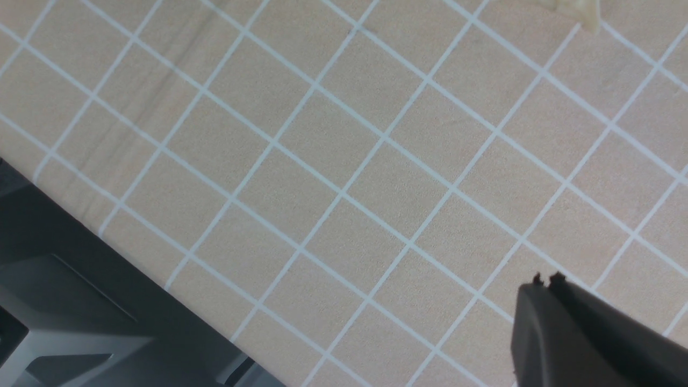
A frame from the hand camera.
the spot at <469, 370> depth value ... 28 cm.
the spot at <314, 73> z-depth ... 28 cm.
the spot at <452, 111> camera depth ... 27 cm.
